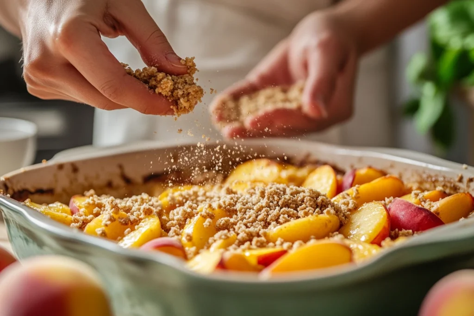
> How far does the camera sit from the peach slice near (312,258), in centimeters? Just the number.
48
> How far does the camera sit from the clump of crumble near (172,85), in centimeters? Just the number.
60
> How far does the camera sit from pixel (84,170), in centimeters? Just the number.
71
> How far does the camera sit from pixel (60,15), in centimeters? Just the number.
57
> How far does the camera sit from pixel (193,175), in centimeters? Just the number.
74
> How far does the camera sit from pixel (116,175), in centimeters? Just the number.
73
